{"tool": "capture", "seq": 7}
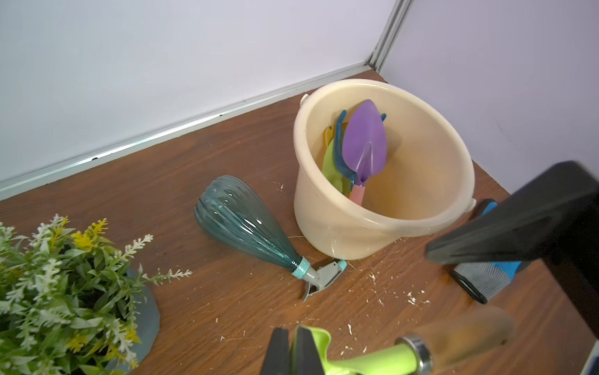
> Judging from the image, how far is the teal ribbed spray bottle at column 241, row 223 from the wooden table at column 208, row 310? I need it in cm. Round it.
about 12 centimetres
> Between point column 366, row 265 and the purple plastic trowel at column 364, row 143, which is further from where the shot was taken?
point column 366, row 265
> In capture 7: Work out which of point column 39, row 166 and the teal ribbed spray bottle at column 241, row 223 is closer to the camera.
the teal ribbed spray bottle at column 241, row 223
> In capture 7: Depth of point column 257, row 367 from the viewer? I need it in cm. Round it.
about 29 centimetres
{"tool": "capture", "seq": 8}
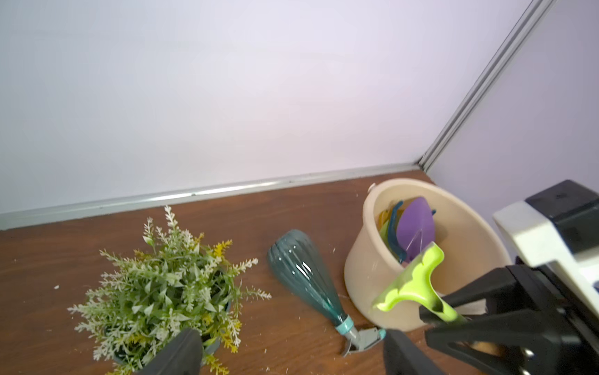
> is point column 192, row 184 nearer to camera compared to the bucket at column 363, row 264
no
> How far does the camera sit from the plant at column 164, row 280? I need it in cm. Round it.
about 21 centimetres
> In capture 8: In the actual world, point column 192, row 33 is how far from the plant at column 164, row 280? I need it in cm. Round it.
about 33 centimetres
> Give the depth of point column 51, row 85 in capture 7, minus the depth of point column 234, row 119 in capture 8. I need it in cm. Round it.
-16 centimetres
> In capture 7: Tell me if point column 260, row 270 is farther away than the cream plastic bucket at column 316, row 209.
yes
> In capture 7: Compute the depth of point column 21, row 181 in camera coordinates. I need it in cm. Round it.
about 35 centimetres
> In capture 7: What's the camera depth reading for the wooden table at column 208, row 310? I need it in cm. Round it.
about 32 centimetres
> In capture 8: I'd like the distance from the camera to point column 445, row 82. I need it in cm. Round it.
about 66 centimetres
